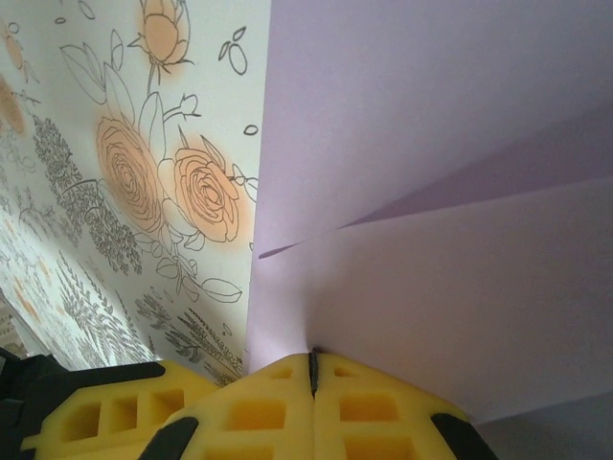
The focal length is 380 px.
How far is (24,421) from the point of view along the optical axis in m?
0.11

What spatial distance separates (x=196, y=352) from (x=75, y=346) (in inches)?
9.70

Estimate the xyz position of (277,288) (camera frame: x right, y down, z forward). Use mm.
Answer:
(-8, 15, 93)

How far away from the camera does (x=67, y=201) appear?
0.573ft

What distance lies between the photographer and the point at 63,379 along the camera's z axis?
0.12 metres

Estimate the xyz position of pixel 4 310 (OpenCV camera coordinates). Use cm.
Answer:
(-50.2, 13.2, 60.8)

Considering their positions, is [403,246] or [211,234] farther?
[211,234]

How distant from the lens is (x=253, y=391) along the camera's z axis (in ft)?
0.23

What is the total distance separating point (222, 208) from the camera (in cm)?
9.4

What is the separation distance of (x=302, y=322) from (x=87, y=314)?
21.1 centimetres

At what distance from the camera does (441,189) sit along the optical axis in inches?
2.15

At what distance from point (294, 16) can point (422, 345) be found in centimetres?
6.1

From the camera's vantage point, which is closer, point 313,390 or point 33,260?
point 313,390

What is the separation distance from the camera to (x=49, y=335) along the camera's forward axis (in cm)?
40.9

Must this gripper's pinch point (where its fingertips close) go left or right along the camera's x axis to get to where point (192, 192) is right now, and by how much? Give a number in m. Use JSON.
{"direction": "left", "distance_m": 0.033}

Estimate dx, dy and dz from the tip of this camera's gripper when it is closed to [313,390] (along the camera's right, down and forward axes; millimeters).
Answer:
(0, -5, -22)

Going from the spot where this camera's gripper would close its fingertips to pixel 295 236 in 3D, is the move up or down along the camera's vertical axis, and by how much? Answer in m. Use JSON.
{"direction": "up", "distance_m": 0.034}

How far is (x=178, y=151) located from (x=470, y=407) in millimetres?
87

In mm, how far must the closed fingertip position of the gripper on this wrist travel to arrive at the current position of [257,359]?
28

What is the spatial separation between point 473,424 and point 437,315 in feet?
0.07

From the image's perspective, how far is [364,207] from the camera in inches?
2.58

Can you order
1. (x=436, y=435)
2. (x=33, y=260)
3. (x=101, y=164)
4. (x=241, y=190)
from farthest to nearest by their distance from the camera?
(x=33, y=260) > (x=101, y=164) > (x=241, y=190) > (x=436, y=435)

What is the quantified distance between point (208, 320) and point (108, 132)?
69 mm

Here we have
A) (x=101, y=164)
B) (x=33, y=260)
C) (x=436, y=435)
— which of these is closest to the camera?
(x=436, y=435)

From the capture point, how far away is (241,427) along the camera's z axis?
0.07m

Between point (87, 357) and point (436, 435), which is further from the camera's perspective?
point (87, 357)

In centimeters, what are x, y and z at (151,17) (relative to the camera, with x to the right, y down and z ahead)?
(-3.5, -4.7, 8.3)
